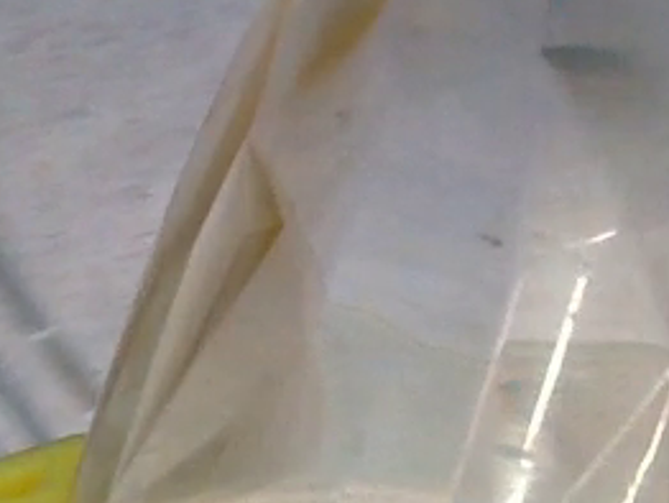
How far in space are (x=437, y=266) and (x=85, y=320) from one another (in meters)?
0.30

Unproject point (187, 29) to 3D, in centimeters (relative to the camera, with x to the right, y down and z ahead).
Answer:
(-6.0, -9.1, 40.8)

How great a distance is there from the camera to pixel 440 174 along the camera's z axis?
0.08 metres

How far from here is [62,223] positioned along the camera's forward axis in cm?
36.1

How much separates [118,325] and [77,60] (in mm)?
103

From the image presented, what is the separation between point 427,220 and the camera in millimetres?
76

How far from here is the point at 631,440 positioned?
6.6 cm

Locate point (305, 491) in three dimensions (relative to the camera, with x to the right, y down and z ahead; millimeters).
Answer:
(-2, 15, 64)

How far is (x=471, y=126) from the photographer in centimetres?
8.0

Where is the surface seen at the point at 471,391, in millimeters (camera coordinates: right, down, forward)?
(9, 9, 67)

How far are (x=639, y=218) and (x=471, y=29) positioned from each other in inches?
0.93

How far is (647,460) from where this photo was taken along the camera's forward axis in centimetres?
6.5

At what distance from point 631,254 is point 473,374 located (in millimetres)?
16

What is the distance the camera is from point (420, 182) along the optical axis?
0.08m

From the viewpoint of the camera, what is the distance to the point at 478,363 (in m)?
0.07

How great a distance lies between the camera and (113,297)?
0.36m
